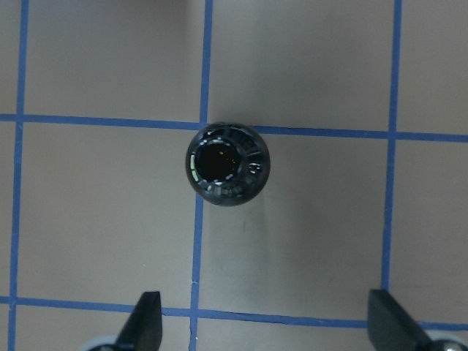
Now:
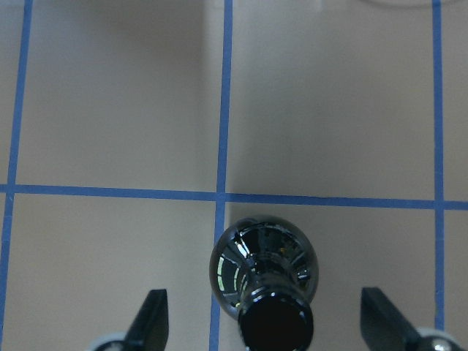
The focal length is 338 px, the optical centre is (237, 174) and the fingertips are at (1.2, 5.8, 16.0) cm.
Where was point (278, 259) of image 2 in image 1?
[236, 146]
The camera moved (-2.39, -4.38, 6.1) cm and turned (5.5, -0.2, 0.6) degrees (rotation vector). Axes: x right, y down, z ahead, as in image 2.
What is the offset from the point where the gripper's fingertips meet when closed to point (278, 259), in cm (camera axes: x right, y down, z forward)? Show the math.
Same point in image 1: (236, 146)
Lens distortion: small
With the camera's turn undone = (236, 146) rotated by (-5.5, 0.2, -0.6) degrees = (237, 179)
Disparity in y = 179 - 259 = -80 px
Pixels from centre = 179 - 174 = 5 px
Depth = (focal length * move down - pixels from centre * move ahead) / disparity = (338 * (-4.38) - 5 * 6.1) / (-80) = (-1480.44 - 30.5) / (-80) = -1510.94 / (-80) = 18.9 cm
Right of the camera = (x - centre x) * depth / focal length = (278 - 237) * 18.9 / 338 = 2.3 cm
Down from the camera = (y - centre y) * depth / focal length = (259 - 174) * 18.9 / 338 = 4.8 cm
From the fingertips = (right, down, depth) - fingertips = (2.3, 4.8, 18.9) - (1.2, 5.8, 16.0) = (1.1, -1.0, 2.9) cm
Between the fingers? no
